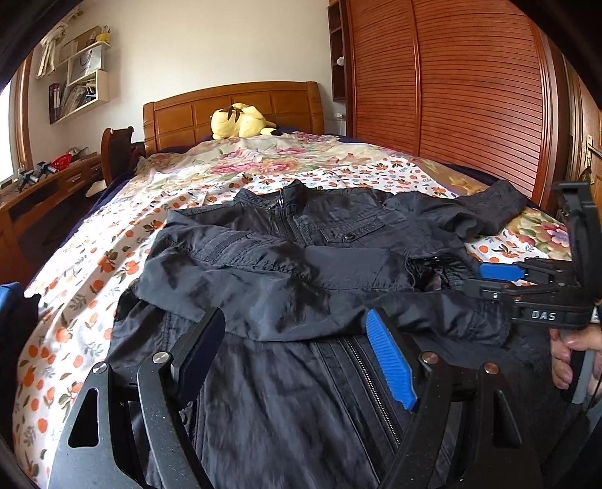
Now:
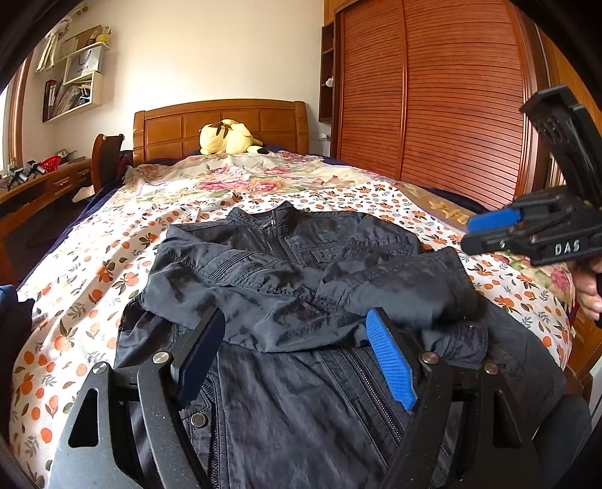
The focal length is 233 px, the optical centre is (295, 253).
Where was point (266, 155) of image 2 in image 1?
[280, 137]
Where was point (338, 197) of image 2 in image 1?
[353, 174]
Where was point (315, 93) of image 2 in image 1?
[327, 72]
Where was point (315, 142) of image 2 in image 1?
[330, 122]
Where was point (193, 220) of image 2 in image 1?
[199, 204]
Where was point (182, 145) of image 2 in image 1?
[194, 132]
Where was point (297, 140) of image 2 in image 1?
[311, 120]
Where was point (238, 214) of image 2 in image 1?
[245, 195]
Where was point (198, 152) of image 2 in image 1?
[210, 138]
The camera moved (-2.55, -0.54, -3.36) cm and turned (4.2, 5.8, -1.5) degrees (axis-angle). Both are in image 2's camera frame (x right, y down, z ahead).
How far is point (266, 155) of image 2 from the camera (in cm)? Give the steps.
Match in image 1: (280, 137)
Lens distortion: too large to triangulate
Depth by eye ~ 142.0 cm
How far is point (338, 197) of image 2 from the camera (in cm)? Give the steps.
Match in image 1: (353, 174)
Lens distortion: small
Corrected for the turn = (353, 174) rotated by (-4.2, -5.8, 1.5) degrees = (329, 195)
Shift in x = 329 - 338 = -9 px, too small to triangulate
Depth by eye ~ 76.6 cm
